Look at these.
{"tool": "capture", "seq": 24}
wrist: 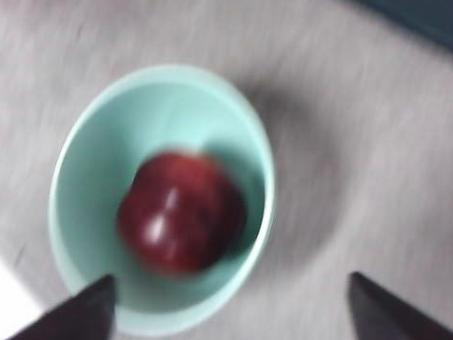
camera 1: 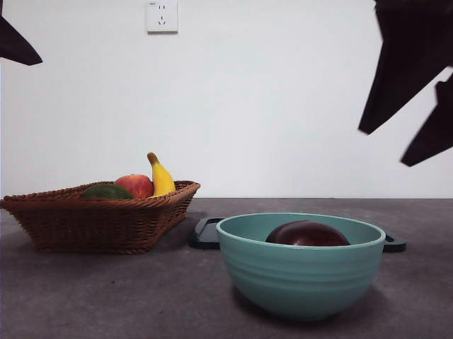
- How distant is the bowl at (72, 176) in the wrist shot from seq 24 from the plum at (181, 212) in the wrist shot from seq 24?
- 68 mm
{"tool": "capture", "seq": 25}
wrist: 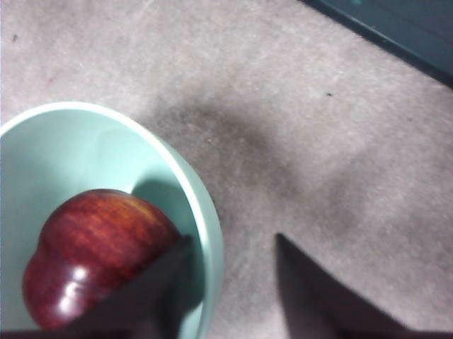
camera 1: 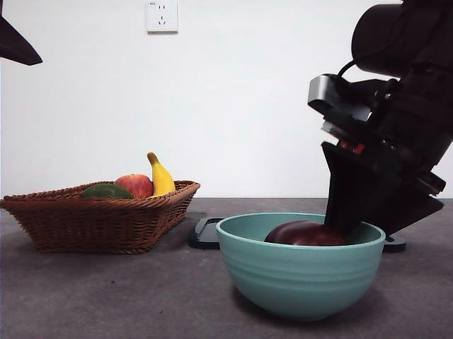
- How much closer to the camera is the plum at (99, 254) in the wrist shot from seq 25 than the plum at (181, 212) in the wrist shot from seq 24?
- 89 mm
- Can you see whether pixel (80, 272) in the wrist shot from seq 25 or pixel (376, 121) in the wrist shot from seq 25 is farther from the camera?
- pixel (376, 121) in the wrist shot from seq 25
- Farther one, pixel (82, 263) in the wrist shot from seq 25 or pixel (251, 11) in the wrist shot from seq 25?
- pixel (251, 11) in the wrist shot from seq 25
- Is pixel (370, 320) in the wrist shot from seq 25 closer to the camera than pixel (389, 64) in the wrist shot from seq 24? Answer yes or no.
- yes
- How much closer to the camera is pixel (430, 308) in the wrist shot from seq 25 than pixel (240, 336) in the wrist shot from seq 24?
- 105 mm
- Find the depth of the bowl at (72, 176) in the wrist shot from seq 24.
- 226 mm
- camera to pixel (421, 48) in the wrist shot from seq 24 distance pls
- 225 mm
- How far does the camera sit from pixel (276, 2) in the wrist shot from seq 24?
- 258 mm
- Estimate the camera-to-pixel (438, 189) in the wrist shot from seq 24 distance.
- 210 mm
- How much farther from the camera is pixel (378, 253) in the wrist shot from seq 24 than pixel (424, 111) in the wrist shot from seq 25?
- 84 mm
